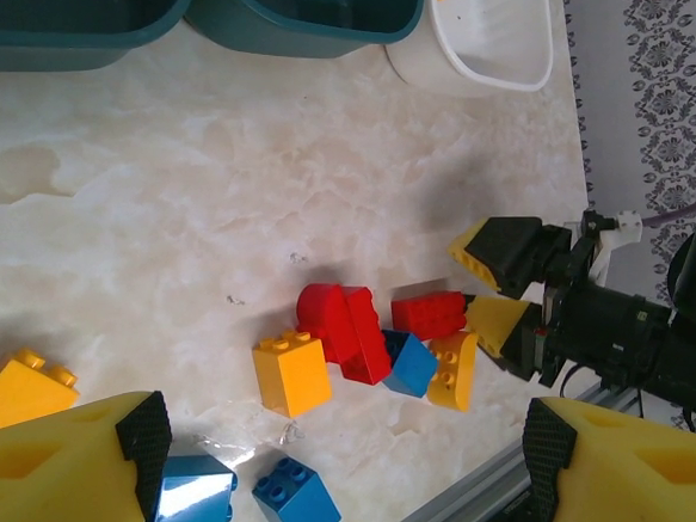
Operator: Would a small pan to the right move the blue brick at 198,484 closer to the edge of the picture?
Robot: yes
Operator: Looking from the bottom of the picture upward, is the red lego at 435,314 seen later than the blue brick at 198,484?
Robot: yes
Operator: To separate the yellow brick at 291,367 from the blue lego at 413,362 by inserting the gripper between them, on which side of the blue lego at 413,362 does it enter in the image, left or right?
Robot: left
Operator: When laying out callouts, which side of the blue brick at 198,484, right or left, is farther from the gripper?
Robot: left
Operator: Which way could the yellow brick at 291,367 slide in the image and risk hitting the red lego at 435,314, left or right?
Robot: right
